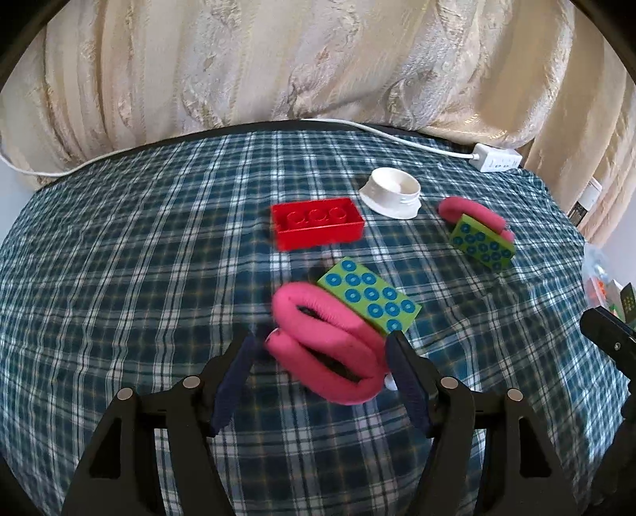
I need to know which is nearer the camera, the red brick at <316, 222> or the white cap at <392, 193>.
The red brick is closer.
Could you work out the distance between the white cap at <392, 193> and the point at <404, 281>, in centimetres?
Best guess: 8.5 centimeters.
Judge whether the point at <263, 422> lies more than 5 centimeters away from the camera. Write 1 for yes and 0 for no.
1
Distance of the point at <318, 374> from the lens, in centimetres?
About 11.3 centimeters from the camera.
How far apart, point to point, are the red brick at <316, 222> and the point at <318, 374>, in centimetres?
My estimate is 10.4 centimeters.
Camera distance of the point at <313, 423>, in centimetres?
It's 10.9 centimeters away.
